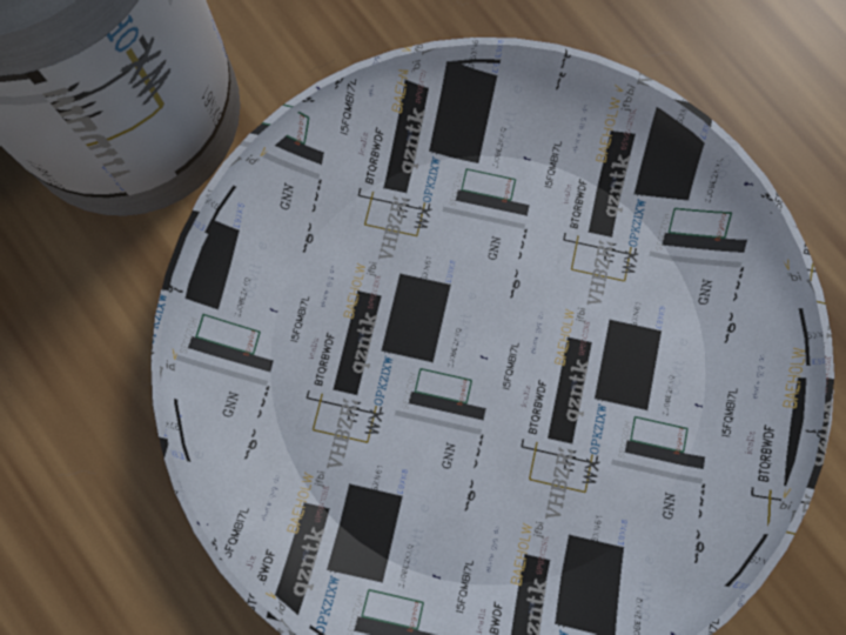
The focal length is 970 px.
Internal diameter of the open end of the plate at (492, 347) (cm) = 17
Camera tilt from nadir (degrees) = 13
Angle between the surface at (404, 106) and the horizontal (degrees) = 31
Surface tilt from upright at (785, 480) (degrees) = 47
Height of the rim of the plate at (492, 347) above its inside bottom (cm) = 2
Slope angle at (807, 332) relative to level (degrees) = 50
